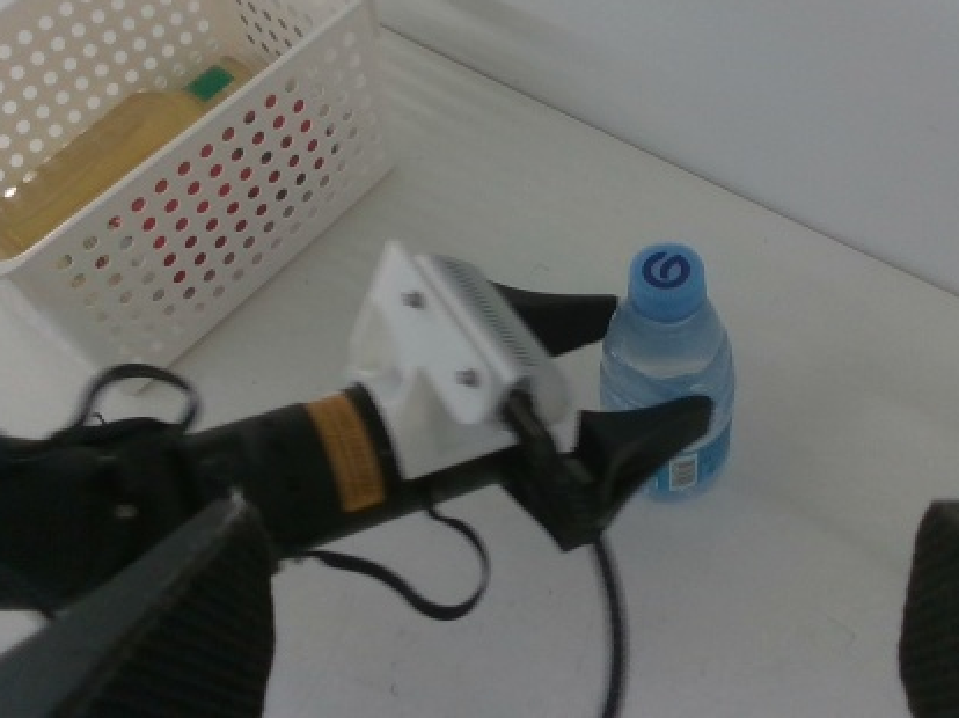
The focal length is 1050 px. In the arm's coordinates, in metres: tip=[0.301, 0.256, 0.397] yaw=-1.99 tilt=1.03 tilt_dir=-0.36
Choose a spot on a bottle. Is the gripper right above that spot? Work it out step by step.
Bottle: pixel (665, 346)
Spot straight below the gripper: below the picture
Offset right in the picture ≈ 0.025 m
Offset up in the picture ≈ 0.203 m
Picture right, in the arm's axes = (cos(yaw), sin(yaw)) = (cos(-1.99), sin(-1.99)) = (-0.407, -0.913)
Picture up, in the arm's axes = (-sin(yaw), cos(yaw)) = (0.913, -0.407)
Move = offset right × picture right + offset up × picture up = 0.025 × (-0.407, -0.913) + 0.203 × (0.913, -0.407) = (0.175, -0.105) m
Goal = tip + move = (0.301, 0.256) + (0.175, -0.105) = (0.476, 0.151) m
Length of the move = √(0.175² + (-0.105)²) = 0.204 m
Lined up (within 0.02 m)? 0.204 ≥ 0.02, so no
